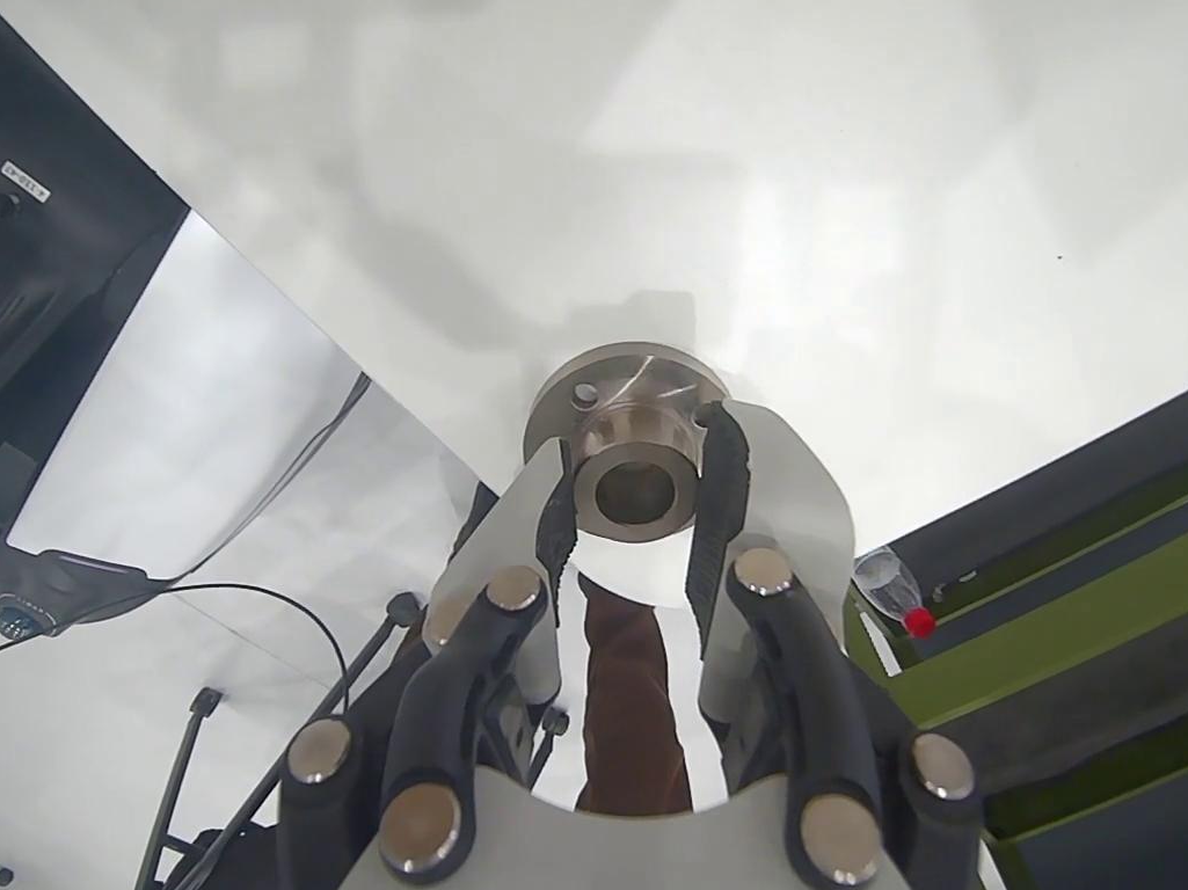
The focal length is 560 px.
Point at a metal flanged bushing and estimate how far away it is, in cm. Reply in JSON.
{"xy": [625, 402], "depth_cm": 12.6}
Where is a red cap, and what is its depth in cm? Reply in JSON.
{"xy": [919, 619], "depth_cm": 64.6}
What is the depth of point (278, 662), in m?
1.087
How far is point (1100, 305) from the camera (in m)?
0.126
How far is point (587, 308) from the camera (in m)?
0.126
